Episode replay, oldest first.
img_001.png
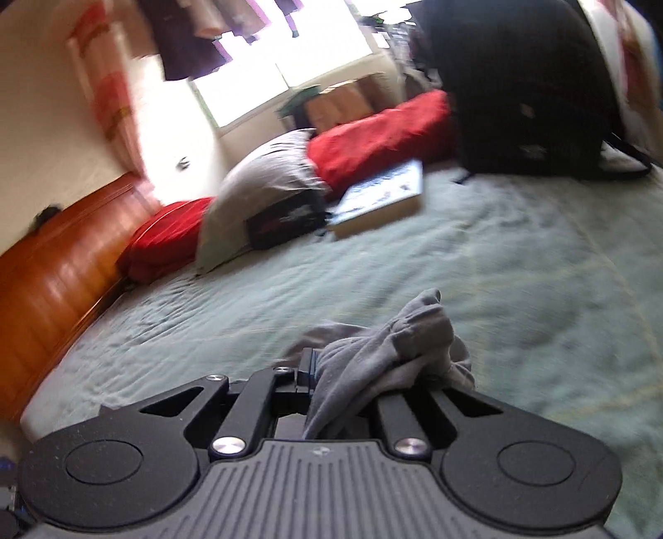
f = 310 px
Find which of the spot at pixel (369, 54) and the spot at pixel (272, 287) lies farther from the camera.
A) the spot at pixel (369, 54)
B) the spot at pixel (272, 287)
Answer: A
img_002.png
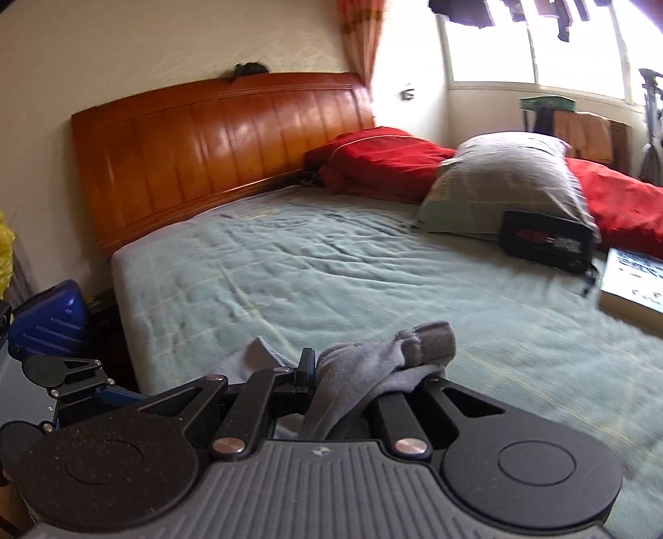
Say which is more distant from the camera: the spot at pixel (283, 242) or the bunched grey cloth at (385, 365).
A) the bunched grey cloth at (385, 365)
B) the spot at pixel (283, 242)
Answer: B
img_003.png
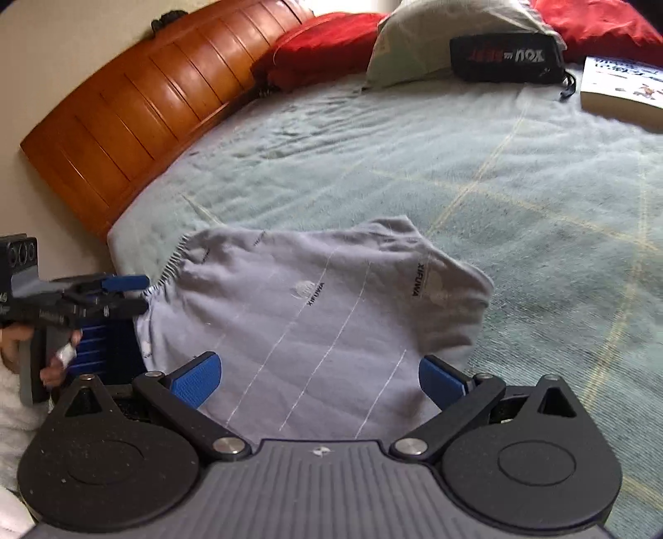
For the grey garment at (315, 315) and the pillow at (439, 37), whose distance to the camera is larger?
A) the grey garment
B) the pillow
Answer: B
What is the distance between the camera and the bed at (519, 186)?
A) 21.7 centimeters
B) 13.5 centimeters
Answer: A
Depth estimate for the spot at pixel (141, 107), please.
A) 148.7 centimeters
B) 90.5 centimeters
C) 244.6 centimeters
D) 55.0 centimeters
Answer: B
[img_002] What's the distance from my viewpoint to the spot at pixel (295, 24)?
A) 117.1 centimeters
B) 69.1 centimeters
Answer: A
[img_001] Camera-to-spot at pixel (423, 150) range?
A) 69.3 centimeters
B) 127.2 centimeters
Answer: A
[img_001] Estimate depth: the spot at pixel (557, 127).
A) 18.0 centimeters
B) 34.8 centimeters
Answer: B
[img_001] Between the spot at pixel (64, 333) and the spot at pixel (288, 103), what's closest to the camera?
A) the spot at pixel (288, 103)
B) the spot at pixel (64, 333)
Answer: B
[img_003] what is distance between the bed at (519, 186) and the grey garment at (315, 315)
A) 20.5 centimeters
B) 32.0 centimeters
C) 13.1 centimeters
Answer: A
